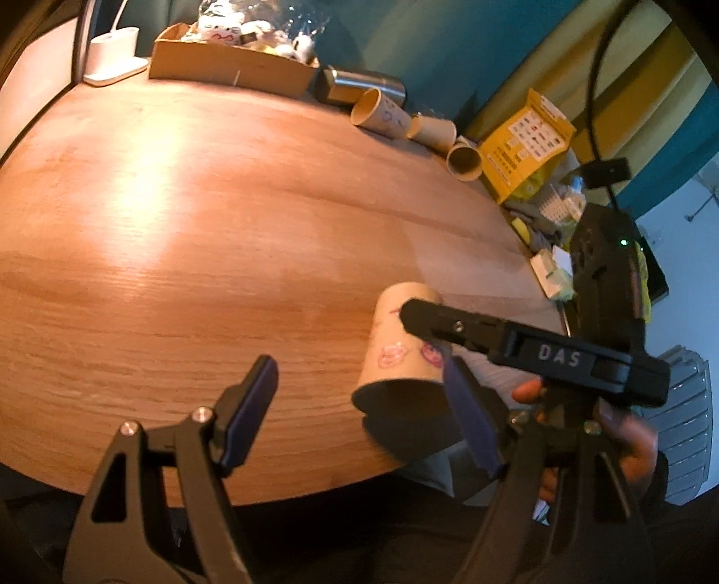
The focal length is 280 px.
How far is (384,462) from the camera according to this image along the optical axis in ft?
0.564

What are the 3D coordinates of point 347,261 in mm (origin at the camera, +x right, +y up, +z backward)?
(-12, 27, -245)

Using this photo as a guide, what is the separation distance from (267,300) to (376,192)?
0.666ft

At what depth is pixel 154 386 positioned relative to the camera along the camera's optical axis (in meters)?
0.123

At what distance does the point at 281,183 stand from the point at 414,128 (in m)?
0.339

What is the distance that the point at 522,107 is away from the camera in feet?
1.550

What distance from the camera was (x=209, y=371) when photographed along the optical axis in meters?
0.146

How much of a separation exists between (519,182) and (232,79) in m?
0.558

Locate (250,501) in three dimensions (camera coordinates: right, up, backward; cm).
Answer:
(-6.5, -12.3, -11.8)

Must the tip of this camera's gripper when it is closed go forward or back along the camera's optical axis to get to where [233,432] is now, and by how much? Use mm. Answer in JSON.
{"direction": "back", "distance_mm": 62}

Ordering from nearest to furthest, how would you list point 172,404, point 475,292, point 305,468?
point 172,404, point 305,468, point 475,292

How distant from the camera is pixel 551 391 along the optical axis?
0.128m

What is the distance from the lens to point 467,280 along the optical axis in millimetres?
335

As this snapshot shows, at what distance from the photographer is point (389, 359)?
0.478 ft

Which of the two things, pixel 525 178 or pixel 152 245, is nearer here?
pixel 152 245

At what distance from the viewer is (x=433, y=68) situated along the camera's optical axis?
0.415 m

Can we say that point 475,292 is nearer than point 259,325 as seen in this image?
No

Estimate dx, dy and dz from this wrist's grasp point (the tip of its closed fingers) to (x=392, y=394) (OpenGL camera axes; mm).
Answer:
(18, -25, -21)

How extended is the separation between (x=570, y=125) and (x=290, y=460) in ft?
2.094

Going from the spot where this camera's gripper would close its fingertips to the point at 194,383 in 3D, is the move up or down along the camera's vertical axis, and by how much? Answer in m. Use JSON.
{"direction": "down", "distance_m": 0.020}

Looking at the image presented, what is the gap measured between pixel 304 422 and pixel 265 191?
19.9cm

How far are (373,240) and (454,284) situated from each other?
0.114m

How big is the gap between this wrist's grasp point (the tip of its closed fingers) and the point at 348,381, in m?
0.068

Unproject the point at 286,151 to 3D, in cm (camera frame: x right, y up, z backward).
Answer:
(-8.5, 16.0, -27.8)

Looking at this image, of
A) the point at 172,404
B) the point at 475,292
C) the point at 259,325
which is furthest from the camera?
the point at 475,292

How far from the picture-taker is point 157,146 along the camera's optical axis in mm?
191

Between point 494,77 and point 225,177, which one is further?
point 494,77
